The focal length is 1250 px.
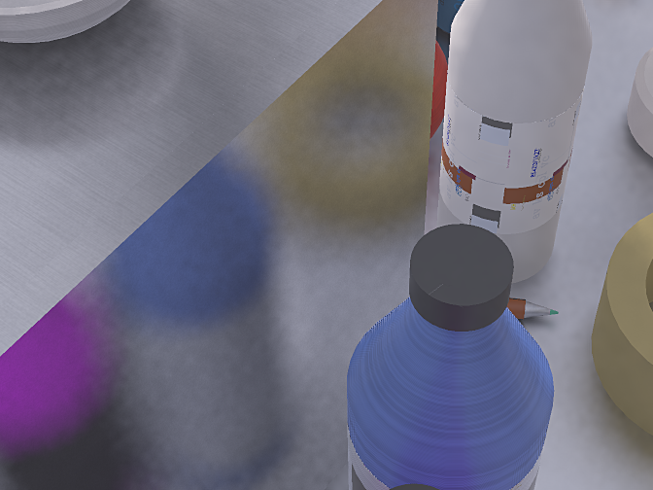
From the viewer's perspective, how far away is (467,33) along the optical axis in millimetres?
519

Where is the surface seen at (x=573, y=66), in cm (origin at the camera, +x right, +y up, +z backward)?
(10.2, 7.4, -51.8)

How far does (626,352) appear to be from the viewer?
0.549 meters

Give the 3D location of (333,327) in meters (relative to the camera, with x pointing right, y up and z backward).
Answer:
(0.003, -0.031, -0.471)

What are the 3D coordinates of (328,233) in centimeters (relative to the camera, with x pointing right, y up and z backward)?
(0.1, 0.4, -42.6)

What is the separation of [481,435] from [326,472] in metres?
0.170

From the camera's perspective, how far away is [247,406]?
1.439 ft

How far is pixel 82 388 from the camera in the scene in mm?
338

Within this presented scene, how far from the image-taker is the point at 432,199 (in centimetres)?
65.8

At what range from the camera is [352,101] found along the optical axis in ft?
1.286

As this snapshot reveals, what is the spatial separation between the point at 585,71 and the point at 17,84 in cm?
26.5

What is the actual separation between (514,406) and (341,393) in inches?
5.30

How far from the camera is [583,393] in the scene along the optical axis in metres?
0.583

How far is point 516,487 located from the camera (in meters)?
0.416

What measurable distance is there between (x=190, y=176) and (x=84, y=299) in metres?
0.044

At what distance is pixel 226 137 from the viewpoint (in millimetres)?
342

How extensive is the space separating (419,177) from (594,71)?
0.282 m
